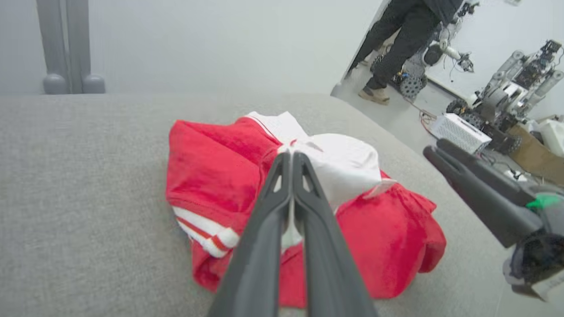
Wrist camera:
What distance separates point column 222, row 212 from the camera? roughly 176 millimetres
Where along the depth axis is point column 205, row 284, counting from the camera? roughly 176 millimetres
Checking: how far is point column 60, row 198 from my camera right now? roughly 185 millimetres
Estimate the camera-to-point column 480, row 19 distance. roughly 2526 millimetres
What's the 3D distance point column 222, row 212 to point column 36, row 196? roughly 145 millimetres
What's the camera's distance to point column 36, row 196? roughly 180 millimetres
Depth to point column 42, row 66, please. roughly 471 millimetres
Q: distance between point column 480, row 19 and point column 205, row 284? roughly 3600 millimetres
